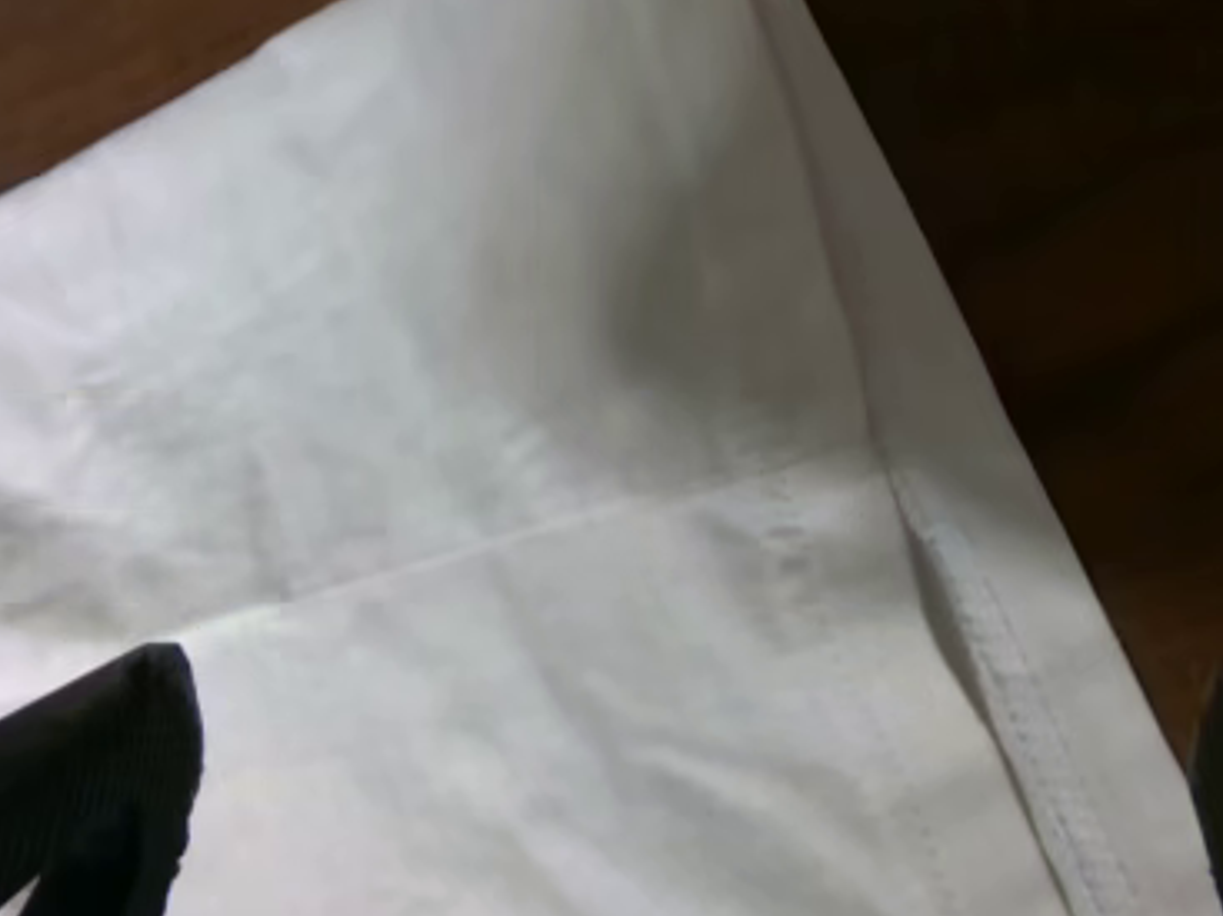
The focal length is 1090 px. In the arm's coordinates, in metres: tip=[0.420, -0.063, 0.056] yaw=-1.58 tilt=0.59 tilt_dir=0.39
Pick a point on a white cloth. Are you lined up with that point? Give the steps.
White cloth: pixel (434, 388)
Spot straight below the gripper: (813, 627)
Gap right in the picture ~ -0.064 m
Gap up in the picture ~ 0.036 m
Picture right, in the arm's axes = (cos(yaw), sin(yaw)) = (cos(-1.58), sin(-1.58)) = (-0.009, -1.000)
Picture up, in the arm's axes = (-sin(yaw), cos(yaw)) = (1.000, -0.009)
Move = gap right * picture right + gap up * picture up = -0.064 * (-0.009, -1.000) + 0.036 * (1.000, -0.009) = (0.037, 0.064) m
Target = tip + move = (0.420, -0.063) + (0.037, 0.064) = (0.457, 0.001) m
Distance to move = sqrt(0.037**2 + 0.064**2) = 0.074 m
Lined up (within 0.02 m)? 0.074 >= 0.02, so no
